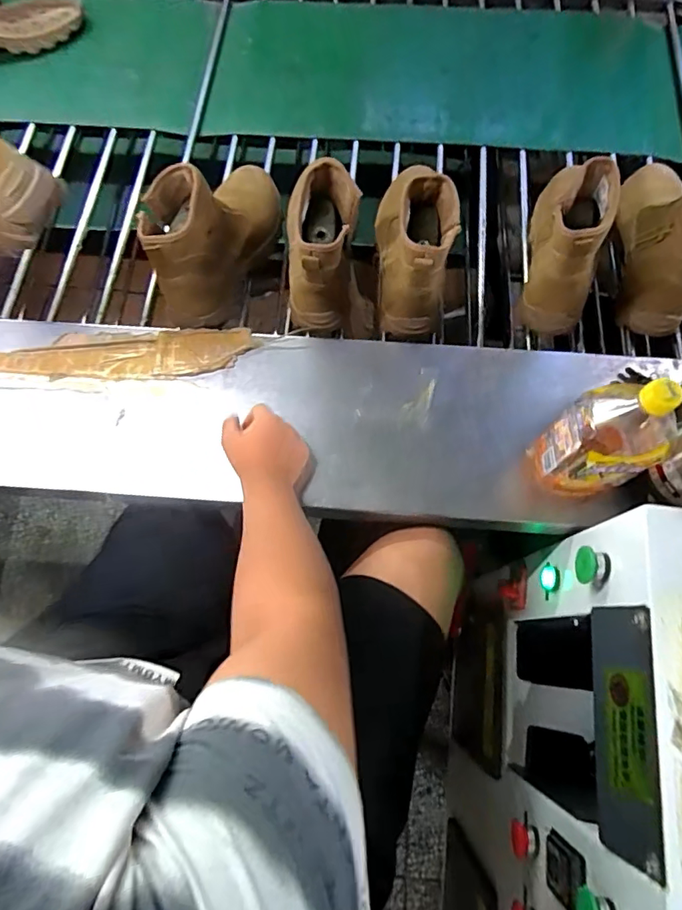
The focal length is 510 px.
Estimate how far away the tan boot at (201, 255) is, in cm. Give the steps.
Opposite edges: (189, 163), (189, 328)
True span ≈ 22.4 cm
Span in the image = 328 − 163 = 165 px
Distance from the camera = focal length × true span / span in the image = 510 × 22.4 / 165 = 69.2 cm
